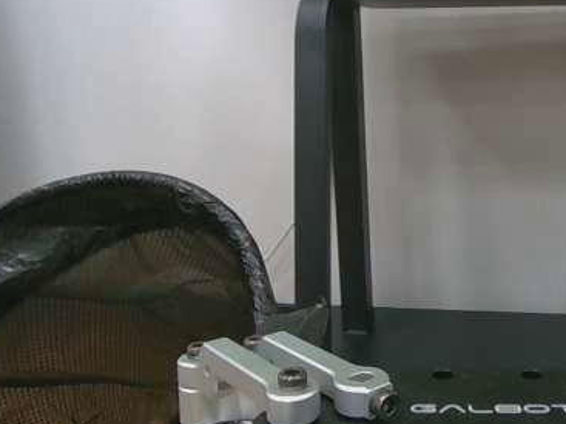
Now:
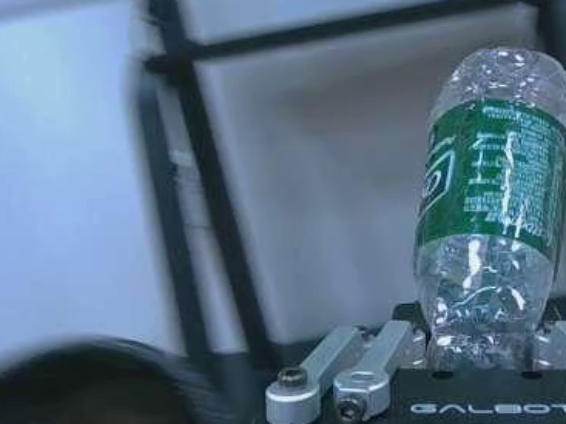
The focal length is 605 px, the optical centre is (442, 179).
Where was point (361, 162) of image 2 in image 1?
[494, 137]
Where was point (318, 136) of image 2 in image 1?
[456, 102]
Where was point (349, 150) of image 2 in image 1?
[484, 122]
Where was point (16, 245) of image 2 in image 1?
[141, 155]
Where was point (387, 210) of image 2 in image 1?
[510, 191]
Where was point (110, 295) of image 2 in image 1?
hidden
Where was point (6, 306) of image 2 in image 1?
hidden
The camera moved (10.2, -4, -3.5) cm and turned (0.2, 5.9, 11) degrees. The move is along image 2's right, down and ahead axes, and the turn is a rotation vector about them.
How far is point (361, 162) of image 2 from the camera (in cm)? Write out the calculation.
Same point in image 1: (494, 137)
Lens distortion: small
With the camera's turn undone = (494, 137) rotated by (-0.2, -5.9, -11) degrees = (423, 136)
Disparity in x = 423 - 361 = 62 px
Pixels from centre = 423 - 442 = -19 px
Depth = (focal length * move right - pixels from centre * move ahead) / disparity = (605 * 10.2 - (-19) * (-3.5)) / 62 = (6171 - 66.5) / 62 = 6104.5 / 62 = 98.5 cm
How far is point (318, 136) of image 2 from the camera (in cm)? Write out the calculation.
Same point in image 1: (456, 102)
Lens distortion: small
With the camera's turn undone = (456, 102) rotated by (-0.2, -5.9, -11) degrees = (379, 109)
Disparity in x = 379 - 318 = 61 px
Pixels from centre = 379 - 442 = -63 px
Depth = (focal length * move right - pixels from centre * move ahead) / disparity = (605 * 10.2 - (-63) * (-3.5)) / 61 = (6171 - 220.5) / 61 = 5950.5 / 61 = 97.5 cm
